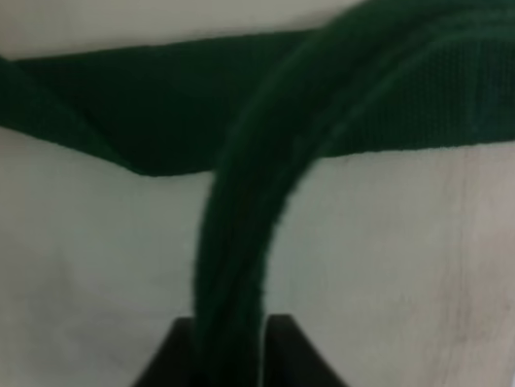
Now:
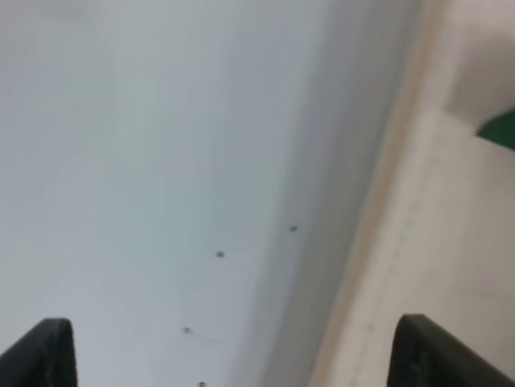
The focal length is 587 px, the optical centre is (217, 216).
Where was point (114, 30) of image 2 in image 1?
out of view
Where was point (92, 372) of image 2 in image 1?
out of view
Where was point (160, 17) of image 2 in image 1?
out of view
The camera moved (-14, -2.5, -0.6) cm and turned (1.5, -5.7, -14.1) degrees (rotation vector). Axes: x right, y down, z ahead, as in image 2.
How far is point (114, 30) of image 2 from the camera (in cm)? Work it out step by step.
Match in image 1: out of view, so can't triangulate
Depth by eye ≈ 22.3 cm
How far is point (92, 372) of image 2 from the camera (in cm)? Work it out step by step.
Match in image 1: out of view, so can't triangulate
Depth by eye ≈ 26.3 cm
